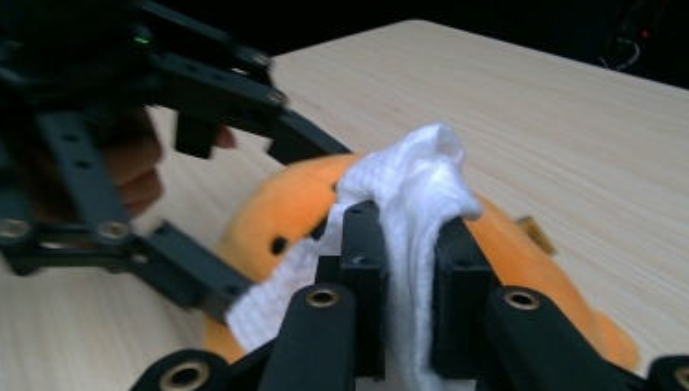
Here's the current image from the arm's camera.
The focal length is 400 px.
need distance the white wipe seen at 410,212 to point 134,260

Close to 8.3 centimeters.

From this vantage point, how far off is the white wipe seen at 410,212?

It's 8.8 centimeters away.

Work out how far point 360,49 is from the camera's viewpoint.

Approximately 55.4 centimeters.

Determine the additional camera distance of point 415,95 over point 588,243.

18.3 centimeters behind.

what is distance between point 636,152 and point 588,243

Somewhere around 13.5 centimeters.

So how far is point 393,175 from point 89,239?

Close to 8.8 centimeters.

